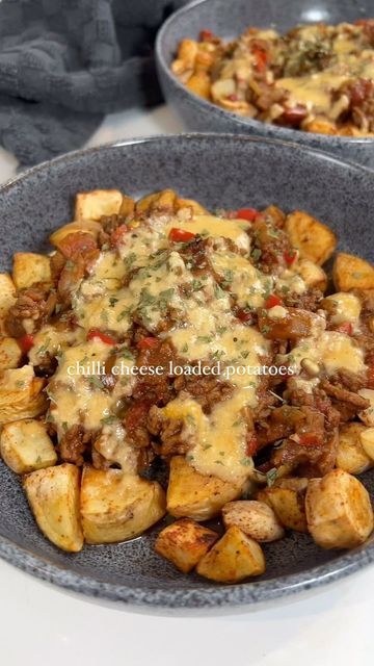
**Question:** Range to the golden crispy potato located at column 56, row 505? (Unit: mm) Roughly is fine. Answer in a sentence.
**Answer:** In camera coordinates, the golden crispy potato located at column 56, row 505 has a depth of 515 mm.

